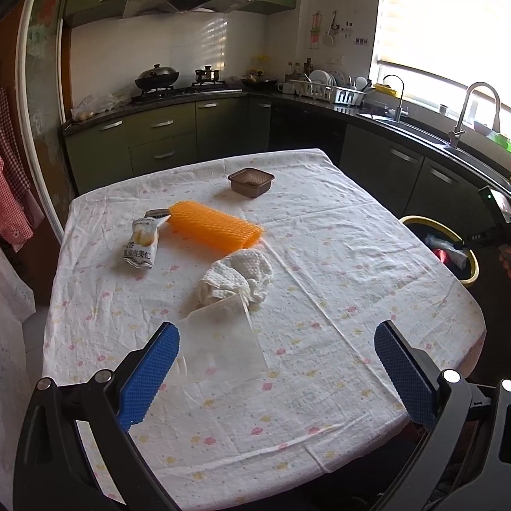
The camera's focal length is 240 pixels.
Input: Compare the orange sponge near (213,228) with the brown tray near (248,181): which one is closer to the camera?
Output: orange sponge
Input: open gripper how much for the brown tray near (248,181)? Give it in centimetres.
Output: 7.7
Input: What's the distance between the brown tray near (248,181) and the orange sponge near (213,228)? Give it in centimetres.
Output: 15.5
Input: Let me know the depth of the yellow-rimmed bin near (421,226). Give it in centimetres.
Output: 53.2
